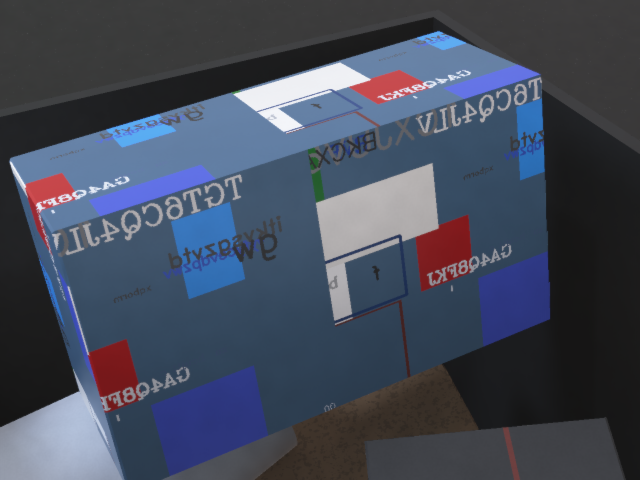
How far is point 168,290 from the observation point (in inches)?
12.58

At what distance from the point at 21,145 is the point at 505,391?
263mm

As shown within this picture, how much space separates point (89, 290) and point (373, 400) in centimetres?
17.6

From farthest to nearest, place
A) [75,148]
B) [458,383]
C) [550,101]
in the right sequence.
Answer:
1. [458,383]
2. [550,101]
3. [75,148]

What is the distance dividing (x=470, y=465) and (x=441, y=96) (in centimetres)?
11.9

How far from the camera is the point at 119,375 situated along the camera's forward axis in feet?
1.061

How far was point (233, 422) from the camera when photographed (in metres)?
0.349

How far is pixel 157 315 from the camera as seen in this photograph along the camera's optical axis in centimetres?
32.1

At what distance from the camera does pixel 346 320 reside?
35.3cm

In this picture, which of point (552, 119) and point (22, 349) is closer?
point (552, 119)

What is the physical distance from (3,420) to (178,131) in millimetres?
223

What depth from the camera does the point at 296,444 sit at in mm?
422

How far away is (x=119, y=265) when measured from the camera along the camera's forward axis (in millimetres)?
309

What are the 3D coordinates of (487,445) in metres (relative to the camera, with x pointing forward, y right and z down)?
(0.346, 0.055, 0.067)

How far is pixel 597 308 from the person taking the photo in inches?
17.34

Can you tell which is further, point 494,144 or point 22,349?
point 22,349

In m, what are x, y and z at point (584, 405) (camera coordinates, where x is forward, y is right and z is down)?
(0.470, 0.117, 0.073)

